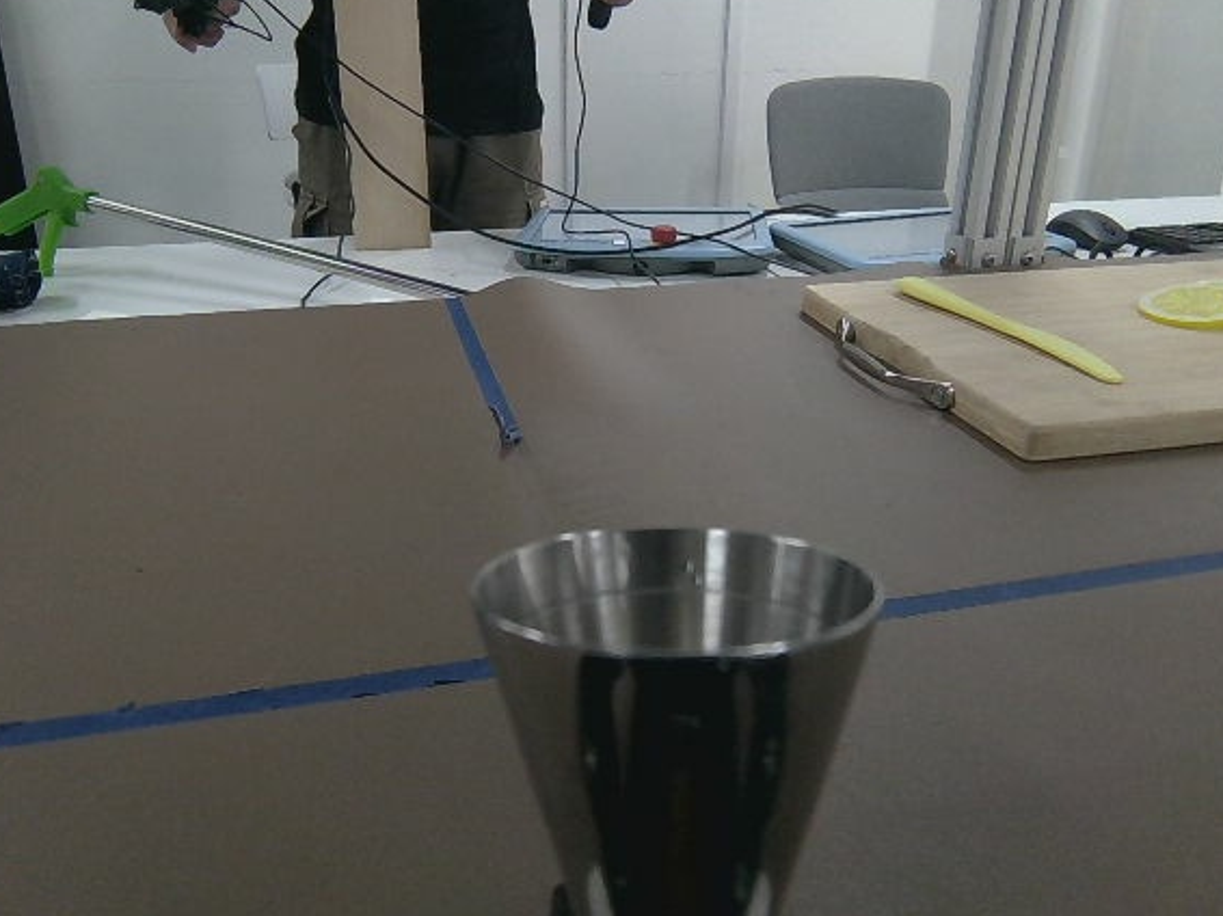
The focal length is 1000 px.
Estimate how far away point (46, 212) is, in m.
1.11
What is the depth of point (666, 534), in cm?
22.6
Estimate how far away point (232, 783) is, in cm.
25.9
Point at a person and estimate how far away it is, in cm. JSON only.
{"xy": [485, 33], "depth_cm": 154.1}
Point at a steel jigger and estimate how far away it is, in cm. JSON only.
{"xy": [675, 716], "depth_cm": 16.1}
